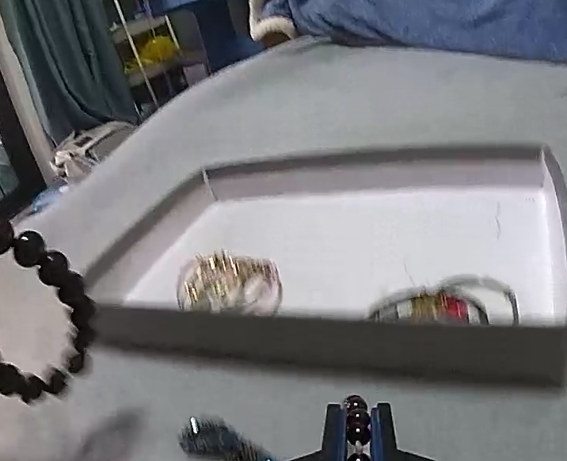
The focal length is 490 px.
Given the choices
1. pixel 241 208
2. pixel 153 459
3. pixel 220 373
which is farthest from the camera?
pixel 241 208

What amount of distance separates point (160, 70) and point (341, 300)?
2.20 m

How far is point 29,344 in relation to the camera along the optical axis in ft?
1.08

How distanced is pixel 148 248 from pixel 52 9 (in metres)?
1.92

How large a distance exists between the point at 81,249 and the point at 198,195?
5.19 inches

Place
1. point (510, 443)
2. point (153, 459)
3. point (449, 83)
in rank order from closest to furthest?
point (510, 443)
point (153, 459)
point (449, 83)

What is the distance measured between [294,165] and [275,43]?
0.81m

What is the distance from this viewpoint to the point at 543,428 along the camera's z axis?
6.50 inches

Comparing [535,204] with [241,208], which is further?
[241,208]

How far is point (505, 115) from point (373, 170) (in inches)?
8.67

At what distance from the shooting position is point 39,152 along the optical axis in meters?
1.99

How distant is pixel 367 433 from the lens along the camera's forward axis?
10.3 cm

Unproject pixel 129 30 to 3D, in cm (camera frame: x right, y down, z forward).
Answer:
(-74.1, -95.2, 208.8)

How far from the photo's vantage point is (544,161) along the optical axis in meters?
0.31

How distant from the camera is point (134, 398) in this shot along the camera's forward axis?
0.25 m

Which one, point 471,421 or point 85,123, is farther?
point 85,123

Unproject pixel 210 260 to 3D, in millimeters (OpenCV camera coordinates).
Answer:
(-53, 21, 352)

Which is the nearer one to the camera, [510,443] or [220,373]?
[510,443]

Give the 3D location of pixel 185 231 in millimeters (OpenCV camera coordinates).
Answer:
(-83, 0, 410)

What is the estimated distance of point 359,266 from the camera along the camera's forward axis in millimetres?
298

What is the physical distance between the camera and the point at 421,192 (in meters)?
0.36

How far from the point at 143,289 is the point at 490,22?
818mm

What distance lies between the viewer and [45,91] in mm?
1842
